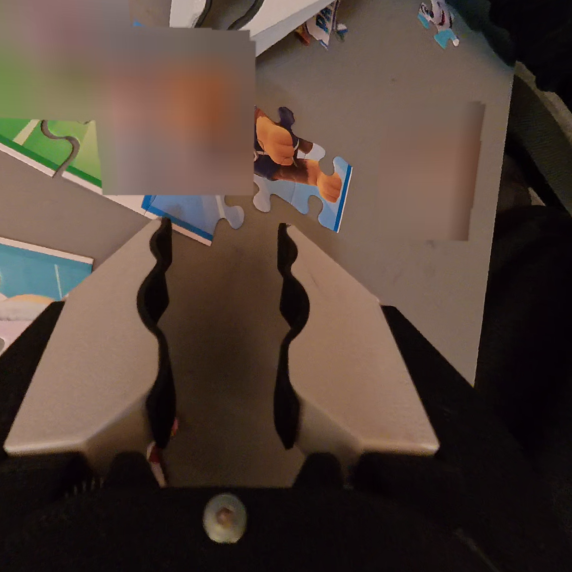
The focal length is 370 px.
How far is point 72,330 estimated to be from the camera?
80 millimetres

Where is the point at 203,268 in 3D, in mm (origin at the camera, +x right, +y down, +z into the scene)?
(-37, -8, 156)

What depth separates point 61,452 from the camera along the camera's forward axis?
5.9 centimetres

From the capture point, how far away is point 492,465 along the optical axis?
0.223 feet

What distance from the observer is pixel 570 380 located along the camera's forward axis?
0.857 ft

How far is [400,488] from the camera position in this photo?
0.205ft

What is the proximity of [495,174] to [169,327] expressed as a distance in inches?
11.18

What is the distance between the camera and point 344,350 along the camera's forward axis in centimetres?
8.5

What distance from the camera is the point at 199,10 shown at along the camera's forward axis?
131mm

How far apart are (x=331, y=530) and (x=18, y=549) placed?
0.132 feet

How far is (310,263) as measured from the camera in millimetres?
112

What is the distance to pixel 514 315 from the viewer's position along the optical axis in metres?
0.303

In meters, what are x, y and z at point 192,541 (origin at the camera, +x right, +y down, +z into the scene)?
(-0.013, 0.033, 0.049)

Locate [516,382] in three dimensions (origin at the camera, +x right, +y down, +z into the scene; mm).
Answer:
(148, 62, 278)
